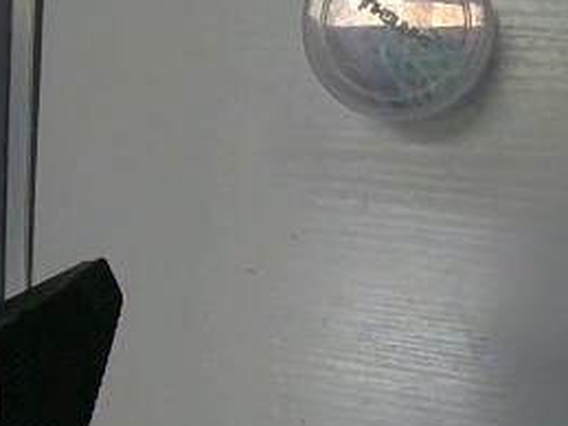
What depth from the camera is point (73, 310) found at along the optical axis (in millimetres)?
138

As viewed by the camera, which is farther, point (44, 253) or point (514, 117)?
point (44, 253)

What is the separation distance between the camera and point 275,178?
1.085 ft

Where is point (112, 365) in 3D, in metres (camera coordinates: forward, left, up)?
(0.357, 0.067, -0.061)

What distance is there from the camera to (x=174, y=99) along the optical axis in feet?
1.11

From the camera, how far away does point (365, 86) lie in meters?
0.27

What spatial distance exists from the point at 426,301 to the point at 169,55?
13.7cm

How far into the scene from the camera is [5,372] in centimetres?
11.5

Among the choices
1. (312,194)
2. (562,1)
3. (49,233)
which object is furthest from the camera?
(49,233)

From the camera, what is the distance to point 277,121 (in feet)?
1.08

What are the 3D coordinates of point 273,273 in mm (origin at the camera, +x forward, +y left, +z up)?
(334, 3, -23)

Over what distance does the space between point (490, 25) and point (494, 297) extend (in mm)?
104

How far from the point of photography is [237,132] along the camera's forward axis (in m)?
0.33

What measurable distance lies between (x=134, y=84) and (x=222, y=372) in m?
0.12

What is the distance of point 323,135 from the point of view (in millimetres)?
324

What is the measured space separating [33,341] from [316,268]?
0.21m

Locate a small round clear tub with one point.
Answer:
(398, 25)
